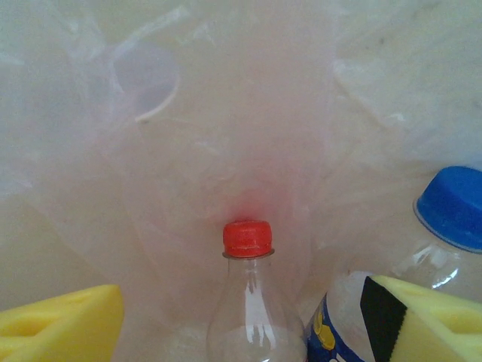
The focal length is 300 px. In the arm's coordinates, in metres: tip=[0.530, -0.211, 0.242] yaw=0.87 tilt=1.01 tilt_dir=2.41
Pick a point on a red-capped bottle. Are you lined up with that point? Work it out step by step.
Red-capped bottle: pixel (254, 326)
Spot straight below the gripper: (235, 325)
Error right in the picture ≈ 0.011 m
Error up in the picture ≈ -0.001 m
Picture right, in the arm's axes = (cos(yaw), sin(yaw)) = (cos(0.87), sin(0.87)) = (0.645, 0.764)
Picture up, in the arm's axes = (-sin(yaw), cos(yaw)) = (-0.764, 0.645)
Move = error right · picture right + error up · picture up = 0.011 · (0.645, 0.764) + (-0.001) · (-0.764, 0.645) = (0.008, 0.008) m
Goal = tip + move = (0.530, -0.211) + (0.008, 0.008) = (0.538, -0.203) m
Length of the move = √(0.008² + 0.008²) = 0.011 m
Lined up (within 0.02 m)? 0.011 < 0.02, so yes
